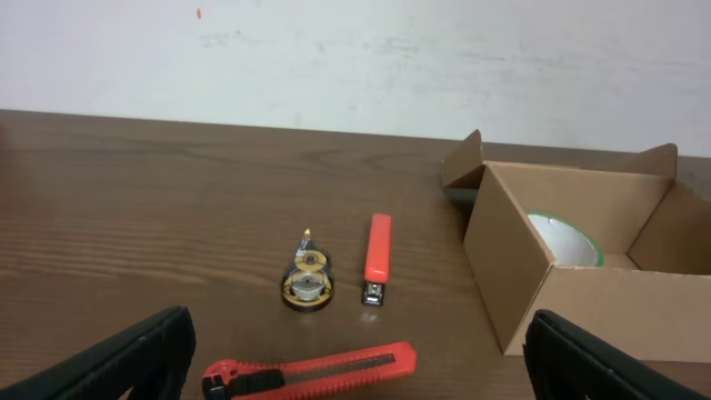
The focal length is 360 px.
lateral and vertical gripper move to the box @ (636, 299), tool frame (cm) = right 18.6, down 9.2
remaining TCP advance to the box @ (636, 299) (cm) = 11.5
